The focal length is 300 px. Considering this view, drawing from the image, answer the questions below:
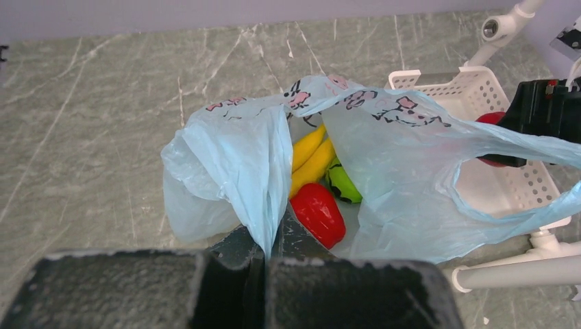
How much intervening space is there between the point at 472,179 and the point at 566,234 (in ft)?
0.605

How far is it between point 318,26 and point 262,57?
0.514 feet

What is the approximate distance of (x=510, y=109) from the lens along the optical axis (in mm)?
353

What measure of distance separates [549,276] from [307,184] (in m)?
0.288

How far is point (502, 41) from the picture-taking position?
49.7 centimetres

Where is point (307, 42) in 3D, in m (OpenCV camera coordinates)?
(0.037, -0.257, 0.615)

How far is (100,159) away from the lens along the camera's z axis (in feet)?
1.512

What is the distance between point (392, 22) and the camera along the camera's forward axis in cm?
67.5

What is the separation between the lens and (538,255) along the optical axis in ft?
1.534

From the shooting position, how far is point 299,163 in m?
0.460

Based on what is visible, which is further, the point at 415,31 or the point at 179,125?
the point at 415,31

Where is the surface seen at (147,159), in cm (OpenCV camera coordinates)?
(-22.7, -1.1, 47.1)

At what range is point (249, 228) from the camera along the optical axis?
97 mm

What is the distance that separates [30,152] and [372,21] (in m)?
0.698

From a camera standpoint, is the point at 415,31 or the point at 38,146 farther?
the point at 415,31

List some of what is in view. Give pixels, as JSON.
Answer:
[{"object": "light-blue plastic bag", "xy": [404, 171]}]

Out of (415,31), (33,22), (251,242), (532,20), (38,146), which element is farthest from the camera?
(532,20)

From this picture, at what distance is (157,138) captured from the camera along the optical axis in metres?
0.487
